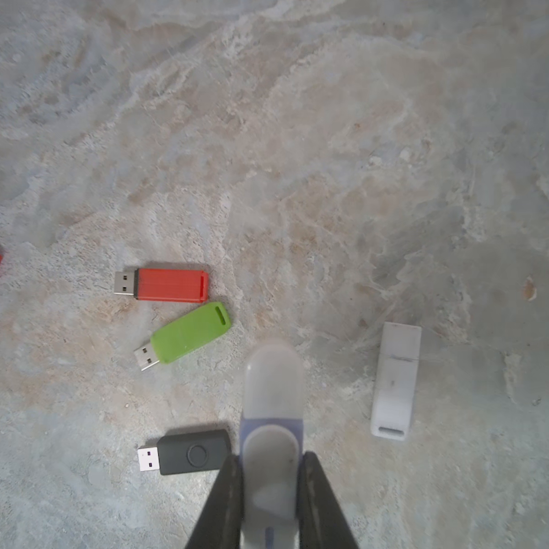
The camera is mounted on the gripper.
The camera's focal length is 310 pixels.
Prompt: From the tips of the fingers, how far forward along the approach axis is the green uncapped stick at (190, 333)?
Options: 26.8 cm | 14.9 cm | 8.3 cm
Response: 8.3 cm

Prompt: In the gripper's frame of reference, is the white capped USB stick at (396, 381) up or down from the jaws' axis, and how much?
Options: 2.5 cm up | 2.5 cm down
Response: 2.5 cm down

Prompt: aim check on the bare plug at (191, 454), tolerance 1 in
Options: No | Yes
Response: No

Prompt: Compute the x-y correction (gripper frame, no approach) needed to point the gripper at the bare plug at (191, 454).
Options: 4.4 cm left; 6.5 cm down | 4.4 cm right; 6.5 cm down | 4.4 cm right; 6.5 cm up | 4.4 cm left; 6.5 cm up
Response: 4.4 cm left; 6.5 cm down

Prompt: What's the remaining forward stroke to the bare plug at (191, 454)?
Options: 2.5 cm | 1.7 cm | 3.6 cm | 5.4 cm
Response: 5.4 cm

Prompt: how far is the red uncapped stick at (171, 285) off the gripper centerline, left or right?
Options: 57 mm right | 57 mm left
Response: 57 mm left

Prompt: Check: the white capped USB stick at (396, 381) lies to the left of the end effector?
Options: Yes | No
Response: No

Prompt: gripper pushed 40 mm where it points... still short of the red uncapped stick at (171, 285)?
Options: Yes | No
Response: Yes

